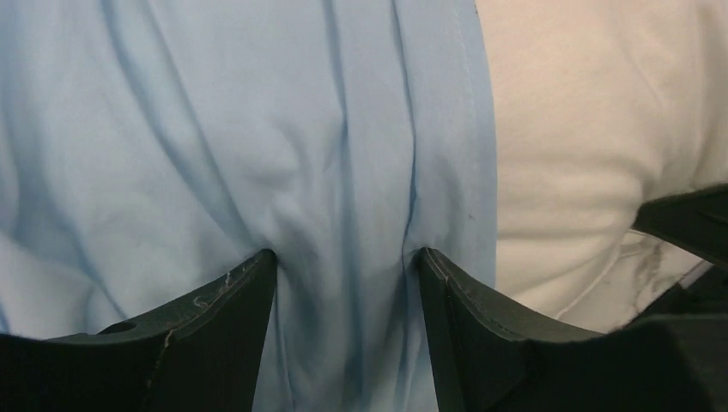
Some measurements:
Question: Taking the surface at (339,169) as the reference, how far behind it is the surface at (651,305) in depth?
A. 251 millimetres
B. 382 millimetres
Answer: A. 251 millimetres

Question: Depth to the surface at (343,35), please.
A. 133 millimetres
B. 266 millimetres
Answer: A. 133 millimetres

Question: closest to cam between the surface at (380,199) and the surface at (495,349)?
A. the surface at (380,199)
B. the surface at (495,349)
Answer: B. the surface at (495,349)

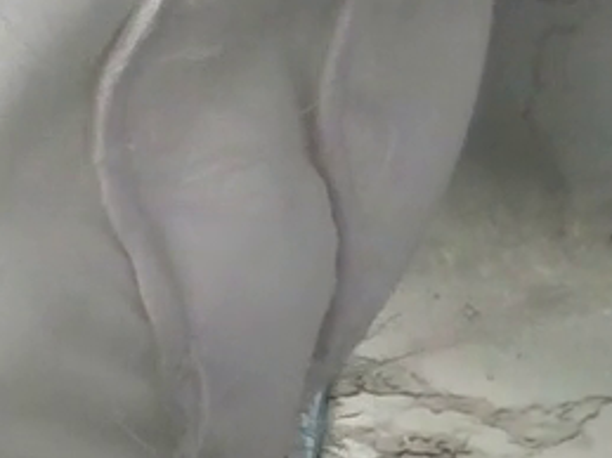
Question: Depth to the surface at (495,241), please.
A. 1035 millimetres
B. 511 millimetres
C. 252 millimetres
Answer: C. 252 millimetres

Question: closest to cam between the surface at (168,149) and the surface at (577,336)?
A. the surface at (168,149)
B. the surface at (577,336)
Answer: A. the surface at (168,149)

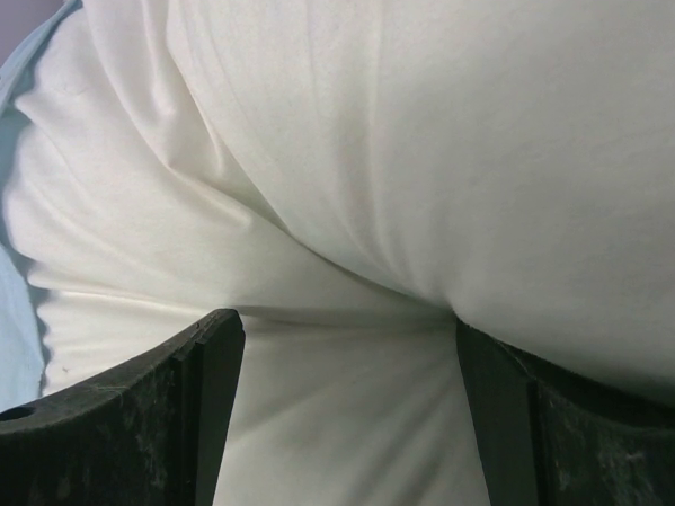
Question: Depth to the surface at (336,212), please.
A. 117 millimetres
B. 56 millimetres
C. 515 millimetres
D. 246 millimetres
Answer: A. 117 millimetres

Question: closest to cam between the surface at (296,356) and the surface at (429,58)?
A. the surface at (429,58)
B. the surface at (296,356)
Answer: A. the surface at (429,58)

